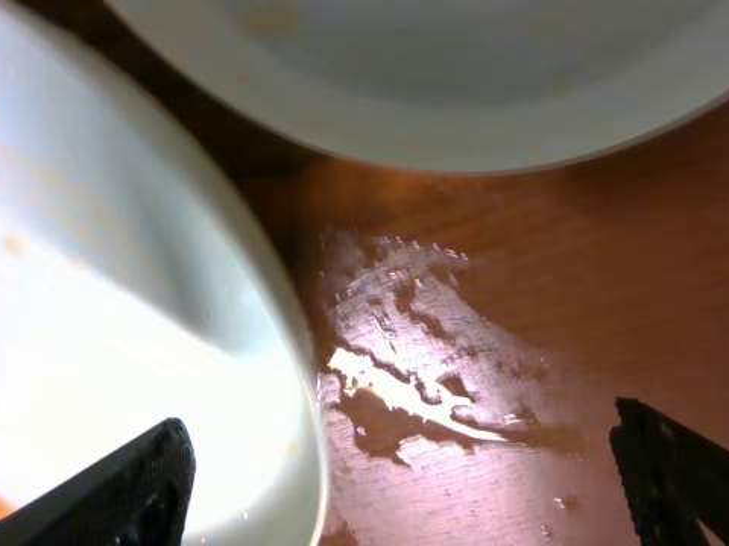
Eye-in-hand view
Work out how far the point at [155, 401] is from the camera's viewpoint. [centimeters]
Somewhere near 15.5 centimeters.
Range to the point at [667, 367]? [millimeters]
It's 144 millimeters away.
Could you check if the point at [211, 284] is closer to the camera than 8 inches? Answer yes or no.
Yes
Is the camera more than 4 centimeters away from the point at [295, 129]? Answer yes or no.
Yes
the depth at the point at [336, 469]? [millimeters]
Its depth is about 167 millimeters.
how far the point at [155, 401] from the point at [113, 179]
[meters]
It's about 0.069 meters.
